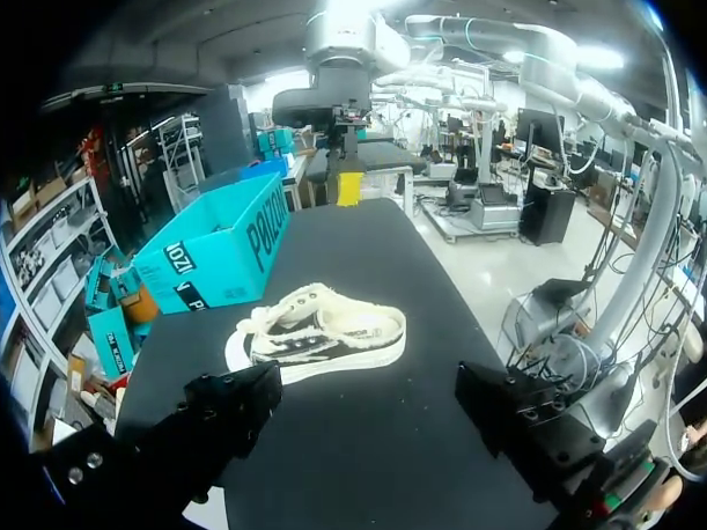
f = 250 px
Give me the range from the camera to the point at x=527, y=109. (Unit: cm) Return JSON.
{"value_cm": 142}
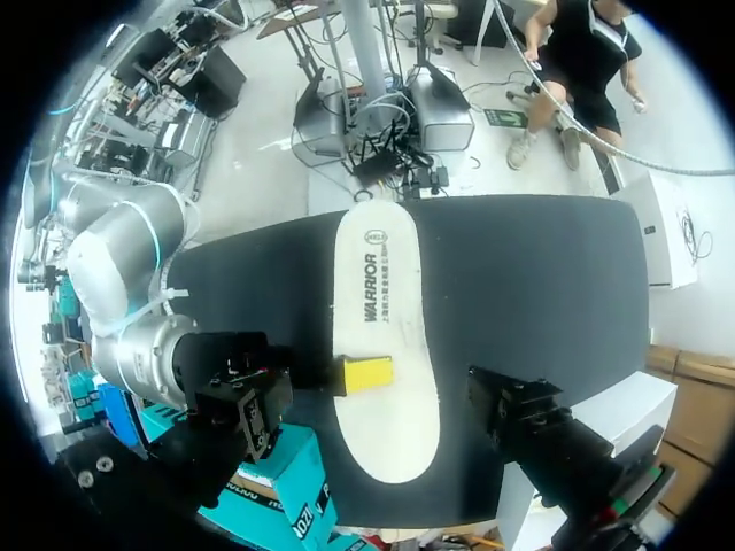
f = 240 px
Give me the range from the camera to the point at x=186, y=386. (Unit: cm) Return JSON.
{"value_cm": 14}
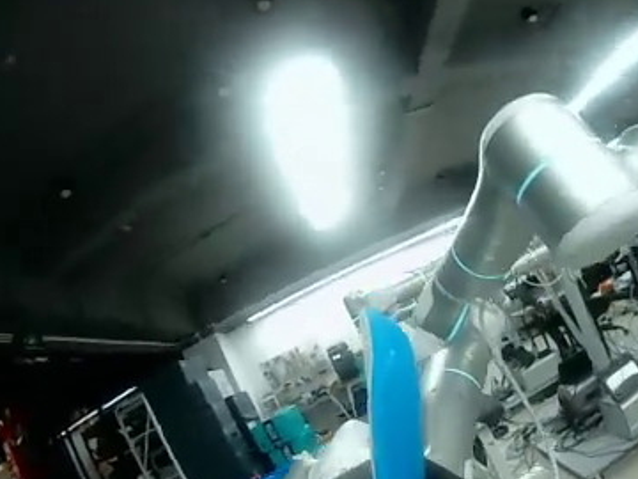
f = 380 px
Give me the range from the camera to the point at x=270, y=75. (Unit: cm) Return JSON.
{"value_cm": 212}
